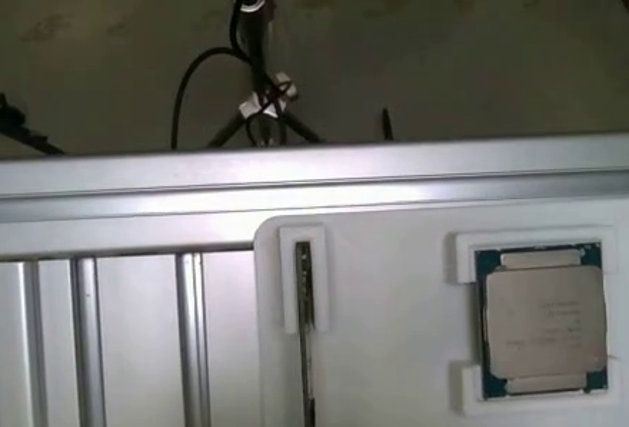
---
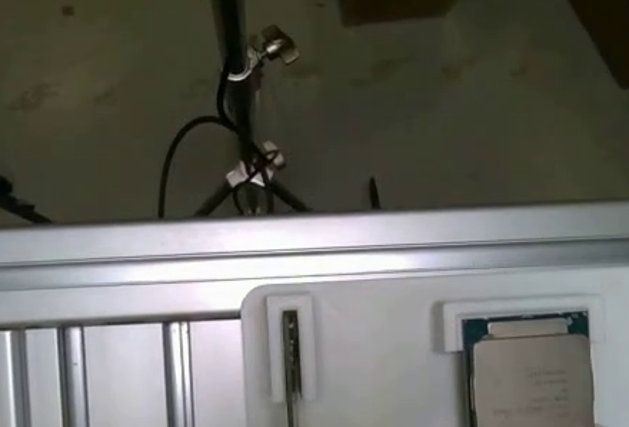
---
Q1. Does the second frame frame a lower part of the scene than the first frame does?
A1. no

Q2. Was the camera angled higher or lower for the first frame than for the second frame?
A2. lower

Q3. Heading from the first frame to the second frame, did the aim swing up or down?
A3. up

